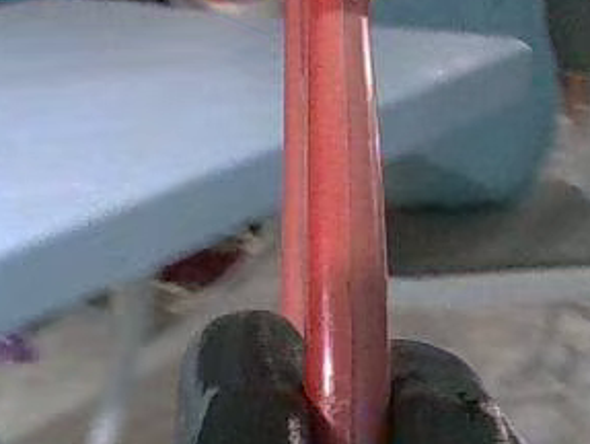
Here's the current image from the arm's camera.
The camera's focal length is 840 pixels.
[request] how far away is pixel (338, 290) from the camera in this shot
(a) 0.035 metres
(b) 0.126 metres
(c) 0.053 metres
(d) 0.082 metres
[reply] (d) 0.082 metres
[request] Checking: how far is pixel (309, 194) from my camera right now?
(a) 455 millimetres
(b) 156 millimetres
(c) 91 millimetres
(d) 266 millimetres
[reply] (c) 91 millimetres
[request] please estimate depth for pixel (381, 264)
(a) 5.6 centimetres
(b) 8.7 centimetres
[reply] (b) 8.7 centimetres
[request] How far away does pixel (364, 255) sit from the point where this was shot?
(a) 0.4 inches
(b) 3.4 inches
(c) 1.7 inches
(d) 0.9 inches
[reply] (b) 3.4 inches
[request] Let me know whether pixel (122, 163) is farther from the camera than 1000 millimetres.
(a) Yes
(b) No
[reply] (b) No
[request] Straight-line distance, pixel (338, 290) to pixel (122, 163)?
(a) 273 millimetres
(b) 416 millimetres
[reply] (b) 416 millimetres
